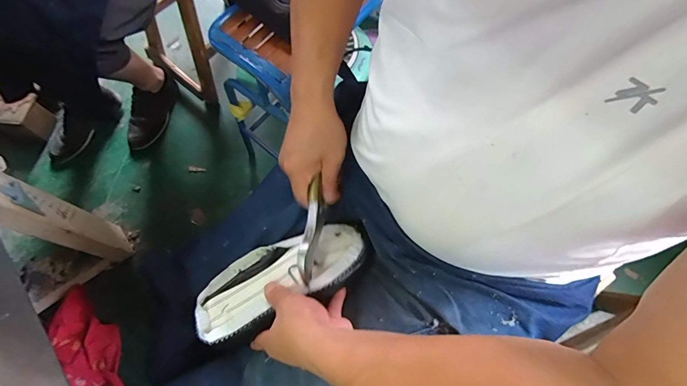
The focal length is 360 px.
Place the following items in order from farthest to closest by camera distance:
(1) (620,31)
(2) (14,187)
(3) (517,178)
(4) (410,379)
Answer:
(2) (14,187) > (4) (410,379) > (3) (517,178) > (1) (620,31)

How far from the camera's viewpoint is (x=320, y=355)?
0.314 meters

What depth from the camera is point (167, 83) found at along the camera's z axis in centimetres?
124.1

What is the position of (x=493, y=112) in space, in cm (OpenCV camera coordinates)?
(9.0, -4.8, 21.6)

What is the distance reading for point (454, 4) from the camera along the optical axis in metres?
0.236

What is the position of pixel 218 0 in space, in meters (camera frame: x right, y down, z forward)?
(-0.507, -0.781, 1.460)

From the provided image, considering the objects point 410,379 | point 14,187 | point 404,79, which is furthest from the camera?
point 14,187

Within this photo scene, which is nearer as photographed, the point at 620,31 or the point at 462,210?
the point at 620,31

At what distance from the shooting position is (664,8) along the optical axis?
0.137m

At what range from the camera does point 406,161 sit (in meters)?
0.307

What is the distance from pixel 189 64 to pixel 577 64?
5.155ft

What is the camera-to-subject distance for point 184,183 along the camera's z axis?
44.80 inches

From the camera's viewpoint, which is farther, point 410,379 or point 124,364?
point 124,364

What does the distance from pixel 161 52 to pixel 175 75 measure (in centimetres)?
15.6

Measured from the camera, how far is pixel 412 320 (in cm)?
38.7

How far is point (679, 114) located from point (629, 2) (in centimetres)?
4.9

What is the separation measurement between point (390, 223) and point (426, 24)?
0.199 metres

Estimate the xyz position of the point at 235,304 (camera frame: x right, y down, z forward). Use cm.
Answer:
(-12.9, 13.3, 43.2)

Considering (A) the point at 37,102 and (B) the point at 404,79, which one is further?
(A) the point at 37,102

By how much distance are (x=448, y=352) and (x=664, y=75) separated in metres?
0.217

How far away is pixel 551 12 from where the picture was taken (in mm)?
179

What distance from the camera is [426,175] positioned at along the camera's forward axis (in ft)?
0.957

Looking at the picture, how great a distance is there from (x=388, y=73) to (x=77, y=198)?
1237 mm
